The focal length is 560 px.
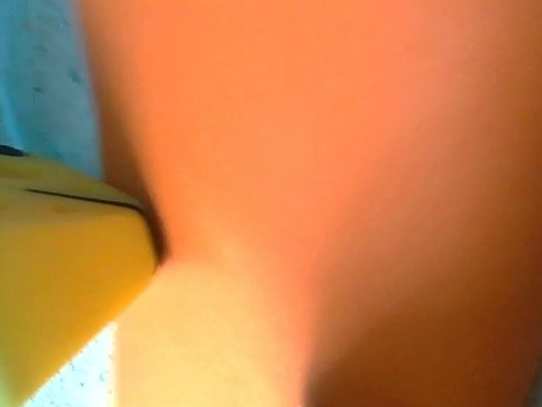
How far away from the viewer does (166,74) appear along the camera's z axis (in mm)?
95

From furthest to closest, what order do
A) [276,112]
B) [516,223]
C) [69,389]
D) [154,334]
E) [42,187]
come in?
[69,389], [154,334], [42,187], [276,112], [516,223]

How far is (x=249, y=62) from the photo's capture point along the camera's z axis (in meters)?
0.080

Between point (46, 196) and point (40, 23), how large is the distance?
42mm

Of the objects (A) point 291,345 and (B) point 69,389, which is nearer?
(A) point 291,345

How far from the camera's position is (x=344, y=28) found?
67 mm

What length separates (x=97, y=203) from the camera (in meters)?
0.105

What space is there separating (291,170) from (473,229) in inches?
1.10

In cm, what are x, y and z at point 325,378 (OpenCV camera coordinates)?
(0.9, 2.8, 8.7)

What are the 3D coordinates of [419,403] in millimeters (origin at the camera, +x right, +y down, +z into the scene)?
(20, 27, 74)

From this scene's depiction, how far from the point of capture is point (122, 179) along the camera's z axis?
0.117 m

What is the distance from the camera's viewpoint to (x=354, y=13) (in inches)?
2.56

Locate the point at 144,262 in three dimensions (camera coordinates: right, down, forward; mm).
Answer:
(-24, 11, 109)

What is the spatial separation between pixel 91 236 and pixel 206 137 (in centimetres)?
2.7

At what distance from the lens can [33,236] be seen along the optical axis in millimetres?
91

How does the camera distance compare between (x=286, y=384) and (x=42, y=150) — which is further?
(x=42, y=150)

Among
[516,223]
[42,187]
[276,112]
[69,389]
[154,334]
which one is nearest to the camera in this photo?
[516,223]

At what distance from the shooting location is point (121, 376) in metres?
0.153

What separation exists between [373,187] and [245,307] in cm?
3.9

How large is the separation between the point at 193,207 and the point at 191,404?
52mm

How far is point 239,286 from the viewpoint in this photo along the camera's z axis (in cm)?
9.7

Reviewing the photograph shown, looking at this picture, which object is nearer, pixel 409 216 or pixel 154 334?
pixel 409 216

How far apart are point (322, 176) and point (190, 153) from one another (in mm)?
30
